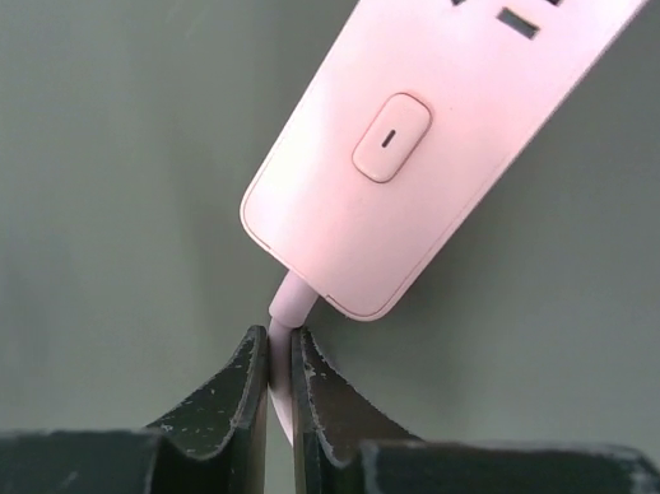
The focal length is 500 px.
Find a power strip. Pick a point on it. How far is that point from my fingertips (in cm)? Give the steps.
Where the fingertips would meet: at (281, 336), depth ≈ 14.9 cm
Power strip: at (456, 55), depth ≈ 9.8 cm
Ahead = object depth - fingertip depth = 9.8 - 14.9 = -5.1 cm
Right of the fingertips ≈ 3.6 cm
Down from the fingertips ≈ -6.2 cm
Total distance = √(ahead² + right² + down²) = √((-5.1)² + 3.6² + (-6.2)²) = 8.8 cm
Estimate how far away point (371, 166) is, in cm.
10.7
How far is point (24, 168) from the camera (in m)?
0.188
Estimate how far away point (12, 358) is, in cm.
21.4
